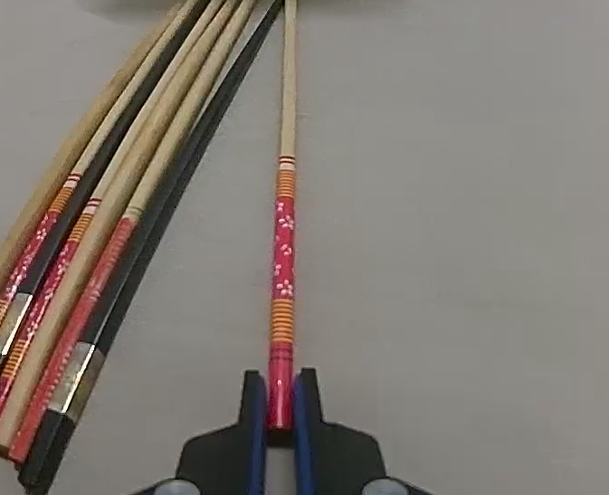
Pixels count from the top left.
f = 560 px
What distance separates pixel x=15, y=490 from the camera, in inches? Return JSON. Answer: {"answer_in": 4}
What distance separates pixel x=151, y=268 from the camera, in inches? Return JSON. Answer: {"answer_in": 6}
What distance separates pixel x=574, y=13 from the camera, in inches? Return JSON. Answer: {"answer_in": 9}
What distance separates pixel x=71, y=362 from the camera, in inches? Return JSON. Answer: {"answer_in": 5}
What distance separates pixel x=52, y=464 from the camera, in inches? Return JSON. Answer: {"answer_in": 5}
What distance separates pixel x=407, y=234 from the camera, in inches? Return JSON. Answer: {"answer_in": 6}
